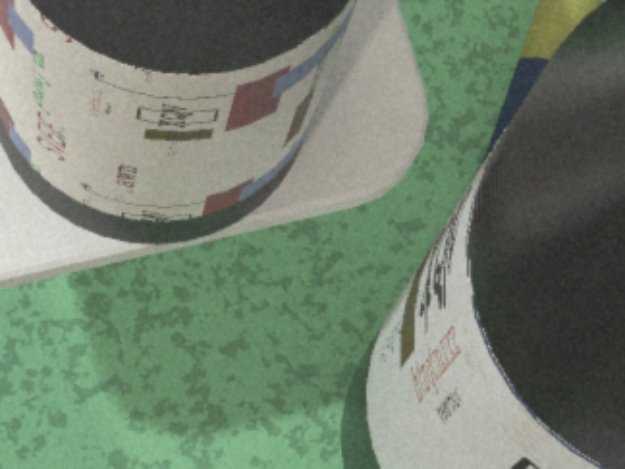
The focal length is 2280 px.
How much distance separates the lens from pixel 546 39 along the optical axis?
0.526m

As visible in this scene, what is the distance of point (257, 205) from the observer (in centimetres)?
40.8

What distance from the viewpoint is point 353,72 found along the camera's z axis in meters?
0.420

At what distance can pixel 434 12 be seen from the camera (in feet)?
1.768

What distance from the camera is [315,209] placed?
414 millimetres

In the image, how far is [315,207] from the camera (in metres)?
0.413
